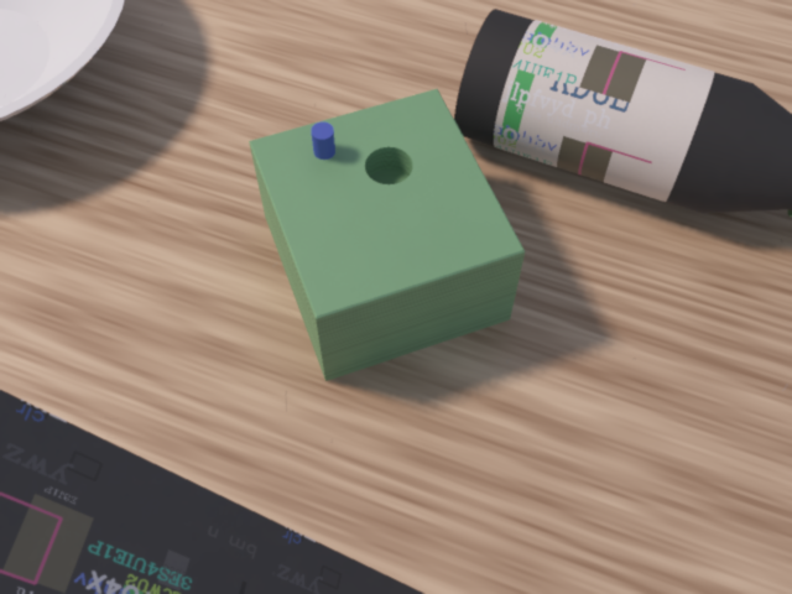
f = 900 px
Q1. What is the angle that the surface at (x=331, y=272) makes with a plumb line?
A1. 90°

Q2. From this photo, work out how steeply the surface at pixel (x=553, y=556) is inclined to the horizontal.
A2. 0°

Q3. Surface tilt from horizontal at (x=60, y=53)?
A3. 39°

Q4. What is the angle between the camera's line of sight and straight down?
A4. 31°

